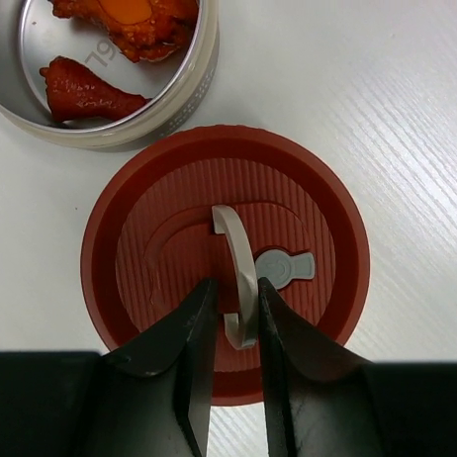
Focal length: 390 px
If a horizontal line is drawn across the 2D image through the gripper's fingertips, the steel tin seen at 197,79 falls above it.
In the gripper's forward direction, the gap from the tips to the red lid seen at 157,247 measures 1.7 centimetres.
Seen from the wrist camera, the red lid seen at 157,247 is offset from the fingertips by 3.1 centimetres to the left.
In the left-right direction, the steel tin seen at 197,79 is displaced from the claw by 1.7 centimetres to the left.
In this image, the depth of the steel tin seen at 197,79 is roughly 16.9 centimetres.
